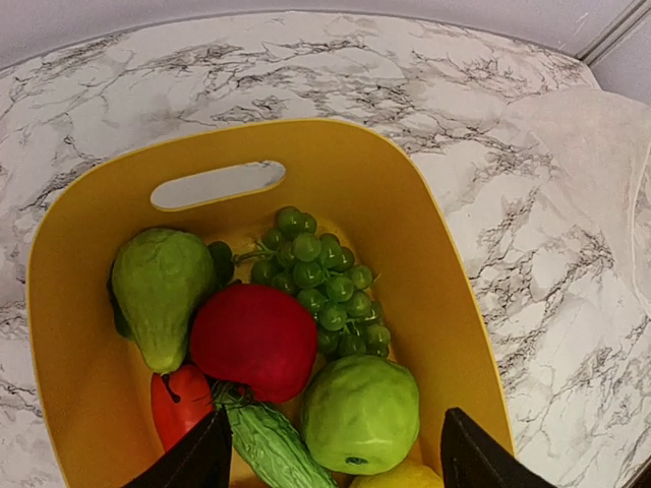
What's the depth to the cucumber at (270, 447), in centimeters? approximately 18.7 centimeters
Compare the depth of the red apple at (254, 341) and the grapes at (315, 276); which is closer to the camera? the red apple
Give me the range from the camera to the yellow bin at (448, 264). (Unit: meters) approximately 0.171 meters
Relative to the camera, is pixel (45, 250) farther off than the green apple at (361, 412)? no
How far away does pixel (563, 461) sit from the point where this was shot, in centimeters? approximately 26.8 centimeters
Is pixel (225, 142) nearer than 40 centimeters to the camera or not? yes
